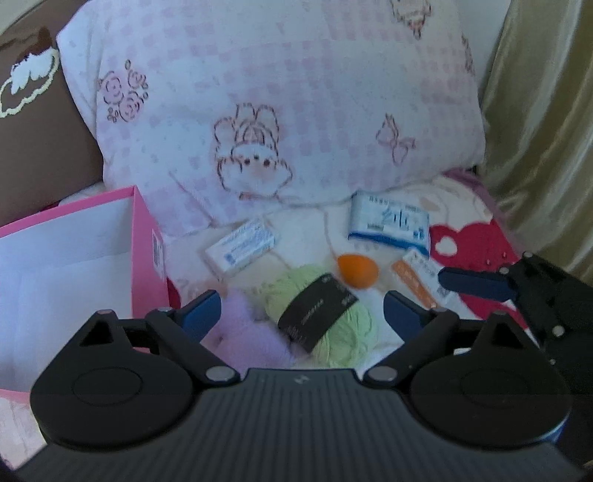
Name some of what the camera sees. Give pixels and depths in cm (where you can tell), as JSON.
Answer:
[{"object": "purple plush", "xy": [245, 334], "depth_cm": 26.1}, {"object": "blue-white tissue pack", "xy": [389, 226], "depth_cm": 36.9}, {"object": "curtain", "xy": [549, 130]}, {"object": "orange-white box", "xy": [419, 278], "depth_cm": 31.2}, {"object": "small white box", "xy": [243, 250], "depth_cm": 33.1}, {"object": "green yarn ball", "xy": [345, 334], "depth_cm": 23.0}]

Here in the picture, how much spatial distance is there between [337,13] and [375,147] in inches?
7.69

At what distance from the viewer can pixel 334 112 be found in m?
0.337

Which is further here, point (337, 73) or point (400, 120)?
point (400, 120)

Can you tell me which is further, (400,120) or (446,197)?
(446,197)

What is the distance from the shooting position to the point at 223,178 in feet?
1.091

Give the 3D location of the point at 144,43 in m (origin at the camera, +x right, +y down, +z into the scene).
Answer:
(-0.194, -0.234, 0.248)

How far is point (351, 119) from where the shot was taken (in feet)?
1.125

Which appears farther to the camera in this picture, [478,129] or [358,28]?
[478,129]

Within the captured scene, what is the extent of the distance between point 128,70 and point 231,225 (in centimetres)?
26.1

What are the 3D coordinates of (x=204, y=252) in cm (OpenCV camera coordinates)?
(-12.3, 2.8, 34.6)

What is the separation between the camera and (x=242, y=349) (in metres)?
0.251

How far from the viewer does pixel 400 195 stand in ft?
1.334

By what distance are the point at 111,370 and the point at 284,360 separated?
0.218m

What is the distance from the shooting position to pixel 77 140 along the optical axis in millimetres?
324

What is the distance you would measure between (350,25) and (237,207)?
0.292m

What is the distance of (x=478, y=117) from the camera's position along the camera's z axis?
36.0 centimetres

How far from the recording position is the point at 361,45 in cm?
30.3
